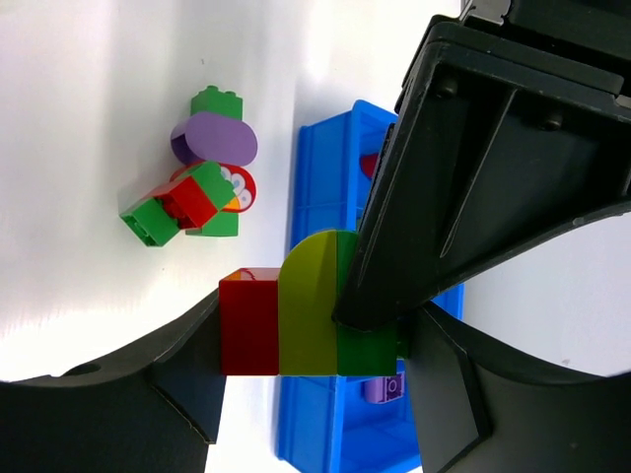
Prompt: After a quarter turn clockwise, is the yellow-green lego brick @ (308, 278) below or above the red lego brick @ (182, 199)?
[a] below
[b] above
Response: [a] below

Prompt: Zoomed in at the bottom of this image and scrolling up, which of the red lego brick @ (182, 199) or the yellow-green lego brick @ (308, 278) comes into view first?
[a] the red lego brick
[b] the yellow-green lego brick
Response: [b] the yellow-green lego brick

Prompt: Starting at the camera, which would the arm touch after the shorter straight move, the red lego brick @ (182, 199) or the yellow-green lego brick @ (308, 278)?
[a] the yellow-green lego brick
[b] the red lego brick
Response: [a] the yellow-green lego brick

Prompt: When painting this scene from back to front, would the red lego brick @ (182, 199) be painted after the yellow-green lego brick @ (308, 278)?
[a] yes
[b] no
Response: [b] no

